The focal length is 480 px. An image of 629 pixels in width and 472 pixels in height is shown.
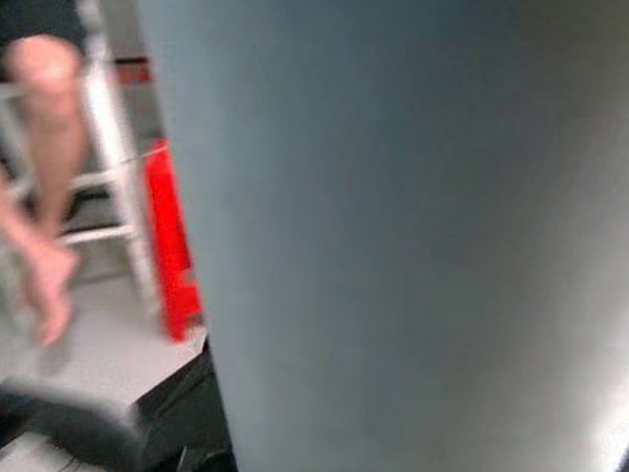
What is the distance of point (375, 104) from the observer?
0.115 ft

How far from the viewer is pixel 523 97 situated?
3.3 cm

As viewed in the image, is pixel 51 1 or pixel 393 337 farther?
pixel 51 1

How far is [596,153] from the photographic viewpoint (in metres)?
0.04

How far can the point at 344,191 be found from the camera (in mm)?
39

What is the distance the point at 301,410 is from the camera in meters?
0.05

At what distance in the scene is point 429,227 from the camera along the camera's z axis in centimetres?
3.8

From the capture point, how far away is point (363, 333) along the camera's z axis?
0.144 ft

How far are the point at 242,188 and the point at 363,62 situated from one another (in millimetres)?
15

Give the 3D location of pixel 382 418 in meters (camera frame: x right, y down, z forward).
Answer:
(0.007, 0.019, 0.049)

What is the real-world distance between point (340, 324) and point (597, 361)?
0.98 inches

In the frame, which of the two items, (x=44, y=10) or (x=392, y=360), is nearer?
(x=392, y=360)

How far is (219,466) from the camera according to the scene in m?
0.06

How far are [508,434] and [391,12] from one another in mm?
42

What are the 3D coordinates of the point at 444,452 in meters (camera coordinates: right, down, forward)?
(0.014, 0.023, 0.050)

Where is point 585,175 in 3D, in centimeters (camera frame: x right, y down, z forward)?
(2.1, -0.5, 3.6)

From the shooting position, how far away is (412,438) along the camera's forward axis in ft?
0.16

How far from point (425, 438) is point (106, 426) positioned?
0.323 feet

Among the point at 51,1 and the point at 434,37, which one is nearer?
the point at 434,37
